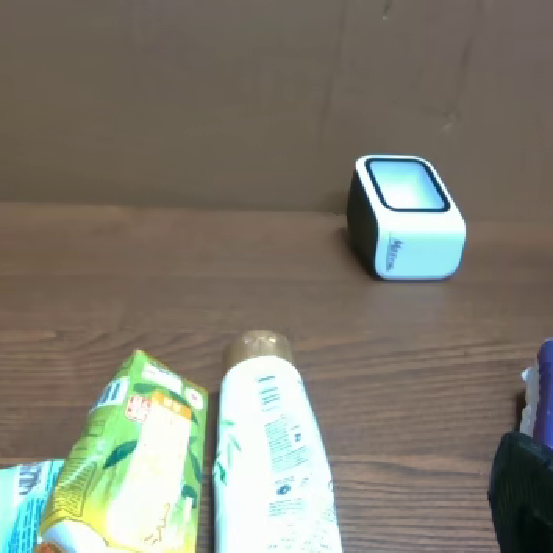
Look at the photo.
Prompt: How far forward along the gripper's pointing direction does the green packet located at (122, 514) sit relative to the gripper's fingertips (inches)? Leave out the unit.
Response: 3.3

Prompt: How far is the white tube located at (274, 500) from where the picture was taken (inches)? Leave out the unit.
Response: 9.3

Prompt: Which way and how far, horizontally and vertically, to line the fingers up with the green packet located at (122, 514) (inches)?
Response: 1.6 left, then 4.6 down

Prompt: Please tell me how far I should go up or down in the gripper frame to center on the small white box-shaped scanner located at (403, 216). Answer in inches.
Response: 3.3 down

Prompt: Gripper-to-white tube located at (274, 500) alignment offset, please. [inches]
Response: 1.1 right, then 4.9 down

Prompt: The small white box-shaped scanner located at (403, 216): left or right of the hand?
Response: right

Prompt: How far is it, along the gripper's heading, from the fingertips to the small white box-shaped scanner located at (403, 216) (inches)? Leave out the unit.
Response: 15.3

